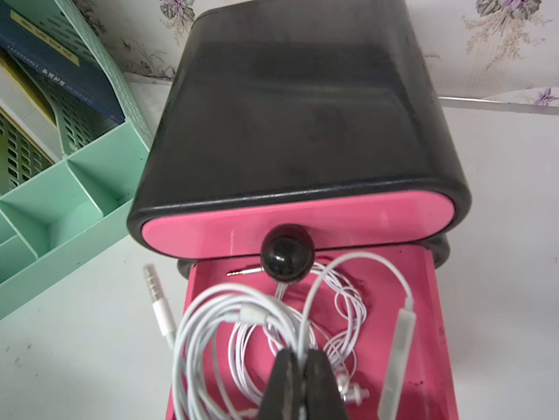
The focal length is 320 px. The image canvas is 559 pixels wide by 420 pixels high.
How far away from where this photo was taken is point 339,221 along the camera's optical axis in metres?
0.164

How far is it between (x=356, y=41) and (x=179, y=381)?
197mm

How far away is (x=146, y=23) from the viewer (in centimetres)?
50.5

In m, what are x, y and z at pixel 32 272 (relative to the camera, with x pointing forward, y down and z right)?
(0.372, 0.064, -0.275)

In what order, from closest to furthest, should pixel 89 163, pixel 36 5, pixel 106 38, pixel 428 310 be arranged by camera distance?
pixel 428 310
pixel 89 163
pixel 36 5
pixel 106 38

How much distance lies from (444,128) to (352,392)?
0.155 metres

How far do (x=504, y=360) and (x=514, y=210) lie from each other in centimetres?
13.6

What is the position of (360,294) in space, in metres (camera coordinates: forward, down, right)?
(0.227, 0.055, 0.059)

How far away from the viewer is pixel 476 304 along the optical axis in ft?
0.902

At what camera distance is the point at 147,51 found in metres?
0.552

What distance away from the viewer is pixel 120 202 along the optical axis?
1.364 feet

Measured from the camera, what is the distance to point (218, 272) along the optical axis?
0.254 meters

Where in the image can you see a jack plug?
(154, 292)

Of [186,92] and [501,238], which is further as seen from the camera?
[501,238]

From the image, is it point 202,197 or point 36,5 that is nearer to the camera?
point 202,197

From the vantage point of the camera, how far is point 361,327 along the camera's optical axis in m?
0.220

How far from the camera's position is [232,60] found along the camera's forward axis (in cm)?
21.6

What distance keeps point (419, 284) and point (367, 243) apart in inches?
2.26

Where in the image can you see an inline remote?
[398, 347]

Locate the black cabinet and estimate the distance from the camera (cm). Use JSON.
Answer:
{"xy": [300, 102], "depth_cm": 18.0}
